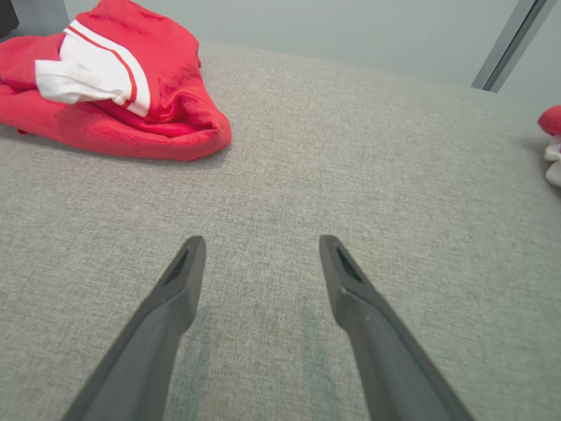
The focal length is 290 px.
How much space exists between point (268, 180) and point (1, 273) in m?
0.149

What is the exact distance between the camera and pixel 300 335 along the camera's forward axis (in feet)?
0.408

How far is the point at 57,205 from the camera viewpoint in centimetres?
15.7

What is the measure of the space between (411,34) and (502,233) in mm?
586

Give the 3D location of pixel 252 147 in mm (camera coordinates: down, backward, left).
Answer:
(-45, -204, 20)

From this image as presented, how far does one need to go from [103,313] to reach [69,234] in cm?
5.3

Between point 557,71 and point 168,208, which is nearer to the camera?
point 168,208

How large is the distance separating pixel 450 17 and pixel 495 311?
0.652 m

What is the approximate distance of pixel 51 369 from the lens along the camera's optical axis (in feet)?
0.349

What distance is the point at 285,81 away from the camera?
294mm

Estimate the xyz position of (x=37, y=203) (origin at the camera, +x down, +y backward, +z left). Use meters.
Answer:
(-0.004, -0.156, 0.141)

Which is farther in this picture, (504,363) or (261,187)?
(261,187)

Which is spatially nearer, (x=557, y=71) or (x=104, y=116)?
(x=104, y=116)

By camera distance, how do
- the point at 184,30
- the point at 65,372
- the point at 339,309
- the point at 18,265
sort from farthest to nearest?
1. the point at 184,30
2. the point at 18,265
3. the point at 65,372
4. the point at 339,309

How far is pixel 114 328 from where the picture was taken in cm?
11.8

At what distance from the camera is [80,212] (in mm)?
155

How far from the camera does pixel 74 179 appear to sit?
6.72 inches

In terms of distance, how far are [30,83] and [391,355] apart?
279 millimetres

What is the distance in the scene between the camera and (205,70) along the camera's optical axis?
300 millimetres

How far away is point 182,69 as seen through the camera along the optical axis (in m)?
0.230

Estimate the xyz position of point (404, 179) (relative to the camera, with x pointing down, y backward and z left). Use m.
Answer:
(-0.021, -0.197, -0.084)

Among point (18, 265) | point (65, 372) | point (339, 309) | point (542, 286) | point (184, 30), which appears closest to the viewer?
point (339, 309)

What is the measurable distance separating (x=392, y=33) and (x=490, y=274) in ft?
2.021
